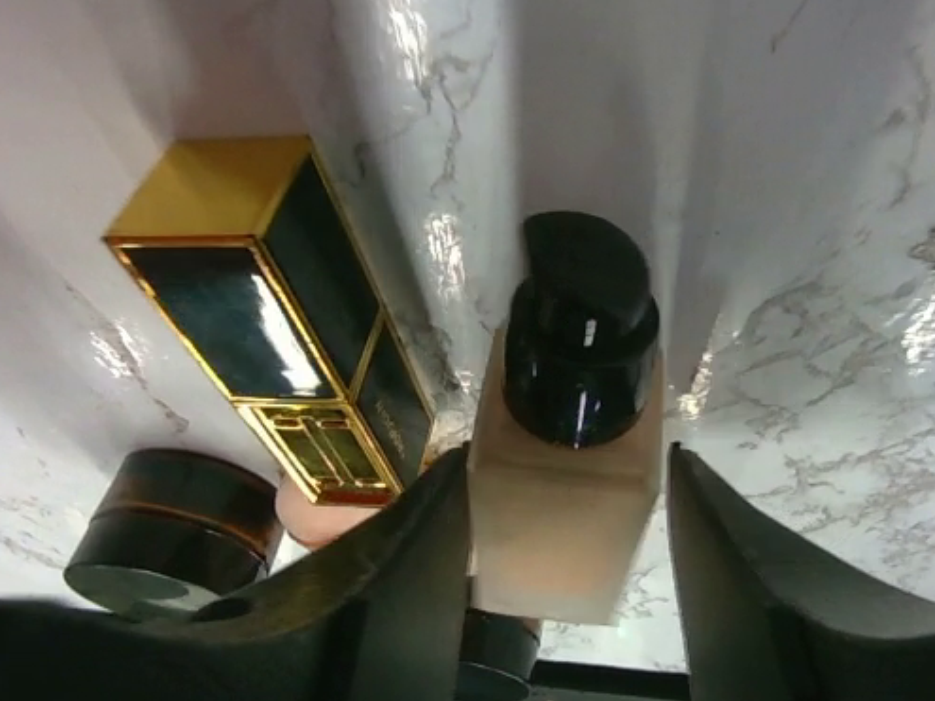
which is narrower irl: the black cap at (580, 358) or the beige foundation bottle at (561, 518)?
Options: the beige foundation bottle | the black cap
the black cap
To get to the beige foundation bottle at (561, 518), must the round black jar at (170, 531) move right or left in the picture?
Options: left | right
right
In the photo, is the beige foundation bottle at (561, 518) further right or further left than the gold-black tube at (284, 310)?
Options: right | left
right
Taking the gold-black tube at (284, 310) as the fixed target, in which direction, right or left, must the black cap at (580, 358) travel within the frame?
Options: right | left
left
